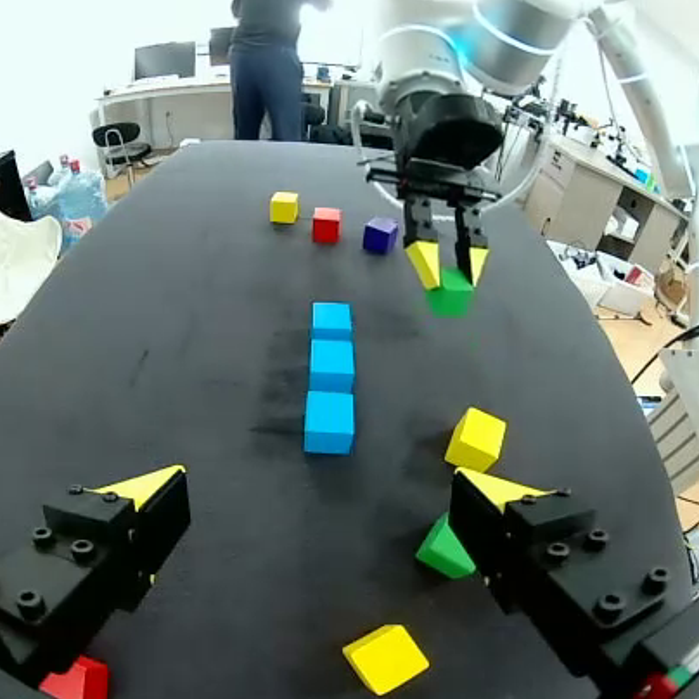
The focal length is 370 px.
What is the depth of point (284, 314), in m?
0.328
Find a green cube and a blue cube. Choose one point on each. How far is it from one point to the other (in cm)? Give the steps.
Green cube: at (442, 549), depth: about 16.6 cm
Blue cube: at (329, 410), depth: about 22.6 cm
Offset across the image: about 9.2 cm
Depth offset = 22.6 - 16.6 = 6.0 cm
Total distance = sqrt(offset across the image^2 + depth offset^2) = sqrt(9.2^2 + 6.0^2) = 11.0 cm
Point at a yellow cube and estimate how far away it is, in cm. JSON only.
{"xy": [480, 431], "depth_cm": 22.0}
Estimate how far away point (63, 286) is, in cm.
33.7
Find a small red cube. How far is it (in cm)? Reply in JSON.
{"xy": [326, 218], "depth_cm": 39.9}
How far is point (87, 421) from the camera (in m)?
0.232
